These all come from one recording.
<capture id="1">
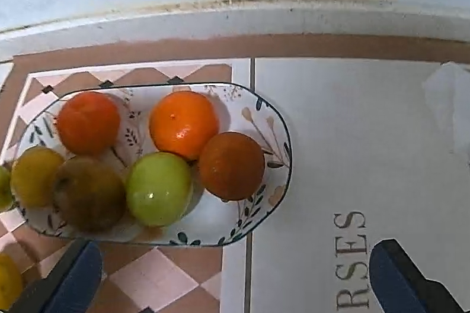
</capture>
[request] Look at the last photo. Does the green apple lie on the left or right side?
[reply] left
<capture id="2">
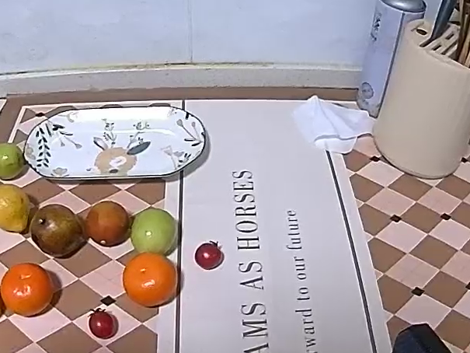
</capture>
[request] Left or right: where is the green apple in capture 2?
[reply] left
